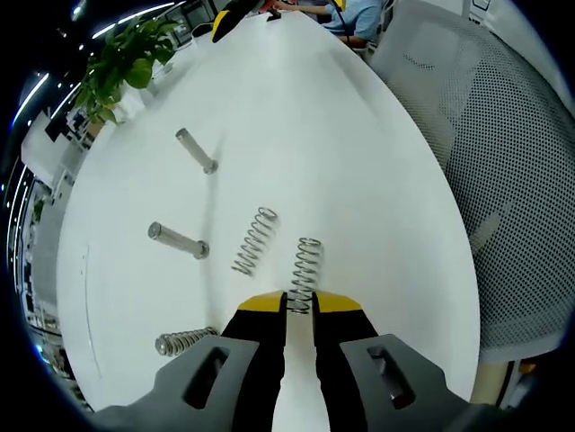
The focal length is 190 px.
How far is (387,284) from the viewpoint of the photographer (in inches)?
4.58

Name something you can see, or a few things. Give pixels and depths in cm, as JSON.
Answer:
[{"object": "spring", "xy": [305, 260], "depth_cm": 13.4}, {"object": "bare pin", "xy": [177, 240], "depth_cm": 11.7}, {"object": "bench", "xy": [385, 180], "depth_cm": 14.8}]

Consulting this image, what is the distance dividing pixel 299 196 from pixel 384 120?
0.131 metres

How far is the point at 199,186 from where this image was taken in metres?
0.181

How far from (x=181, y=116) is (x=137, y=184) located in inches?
5.45

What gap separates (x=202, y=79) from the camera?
0.320 metres

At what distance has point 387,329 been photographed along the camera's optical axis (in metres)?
0.103

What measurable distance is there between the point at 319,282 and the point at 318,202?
0.201ft

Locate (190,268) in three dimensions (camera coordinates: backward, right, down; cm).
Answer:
(-14.6, -9.5, 5.2)

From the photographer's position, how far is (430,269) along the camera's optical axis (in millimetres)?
113

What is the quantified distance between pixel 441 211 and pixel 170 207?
10.57 inches

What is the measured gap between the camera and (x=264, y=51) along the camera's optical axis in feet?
1.065

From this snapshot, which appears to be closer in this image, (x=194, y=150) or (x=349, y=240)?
(x=349, y=240)

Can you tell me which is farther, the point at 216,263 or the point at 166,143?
the point at 166,143

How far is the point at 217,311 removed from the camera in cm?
12.8

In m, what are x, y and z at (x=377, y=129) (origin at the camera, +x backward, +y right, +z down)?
(-0.172, 0.086, -0.085)

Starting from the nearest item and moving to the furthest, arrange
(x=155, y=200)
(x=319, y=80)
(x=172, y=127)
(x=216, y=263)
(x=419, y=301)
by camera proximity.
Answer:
(x=419, y=301) < (x=216, y=263) < (x=155, y=200) < (x=319, y=80) < (x=172, y=127)

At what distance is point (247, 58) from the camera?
12.73 inches
